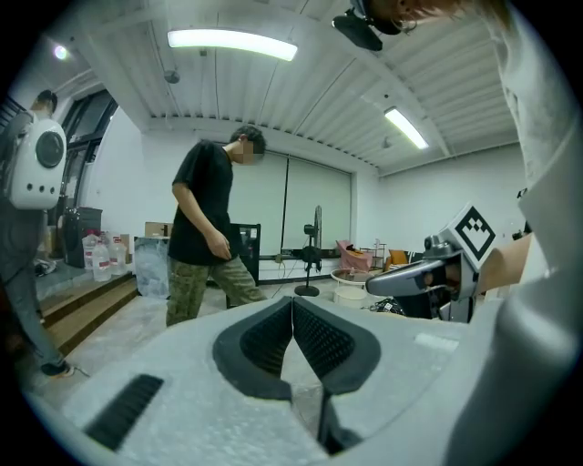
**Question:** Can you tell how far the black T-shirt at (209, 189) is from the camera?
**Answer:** Roughly 0.68 m from the viewpoint.

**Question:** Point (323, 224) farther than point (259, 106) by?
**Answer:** That's about 1.34 m.

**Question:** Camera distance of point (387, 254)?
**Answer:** I'd estimate 3.15 m.

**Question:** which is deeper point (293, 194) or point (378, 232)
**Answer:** Point (378, 232), it's more distant.

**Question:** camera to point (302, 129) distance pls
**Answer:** Depth: 2.38 m.

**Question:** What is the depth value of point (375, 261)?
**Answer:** Approximately 3.33 m.

